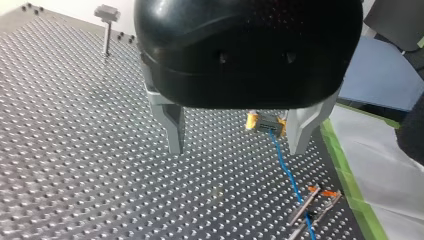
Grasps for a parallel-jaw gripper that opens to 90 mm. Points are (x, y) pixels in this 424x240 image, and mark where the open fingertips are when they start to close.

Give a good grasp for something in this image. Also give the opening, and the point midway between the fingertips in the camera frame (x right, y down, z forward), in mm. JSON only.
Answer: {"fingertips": [[287, 201], [338, 214]], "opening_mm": 59, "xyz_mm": [102, 82, 319]}

